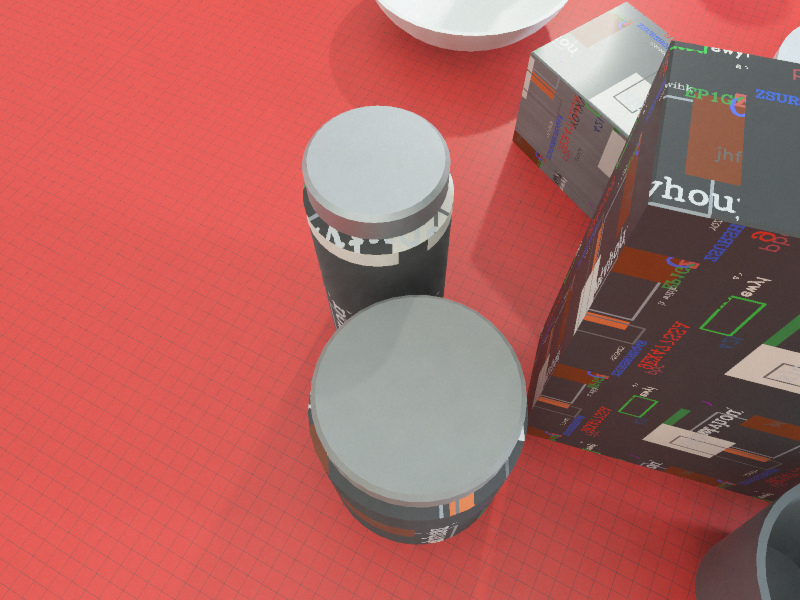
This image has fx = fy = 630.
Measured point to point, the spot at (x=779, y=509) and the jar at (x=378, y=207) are 18.0 cm apart.
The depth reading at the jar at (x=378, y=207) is 22.5 cm.
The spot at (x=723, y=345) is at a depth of 19.3 cm.
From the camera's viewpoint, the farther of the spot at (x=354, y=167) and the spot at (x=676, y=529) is the spot at (x=676, y=529).
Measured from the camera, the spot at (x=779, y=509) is 22.5 cm away.
